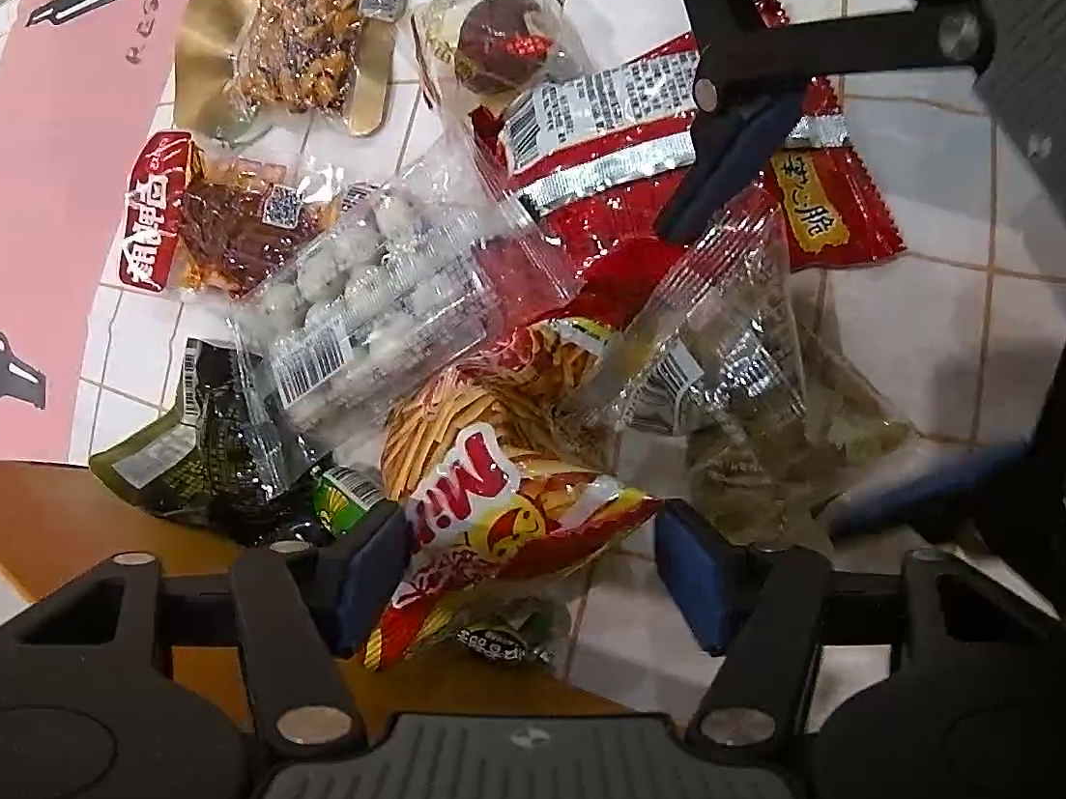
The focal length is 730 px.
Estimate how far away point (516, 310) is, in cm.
19.3
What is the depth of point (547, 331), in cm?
18.9
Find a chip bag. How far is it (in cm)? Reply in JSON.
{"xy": [475, 465], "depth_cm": 15.3}
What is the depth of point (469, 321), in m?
0.194
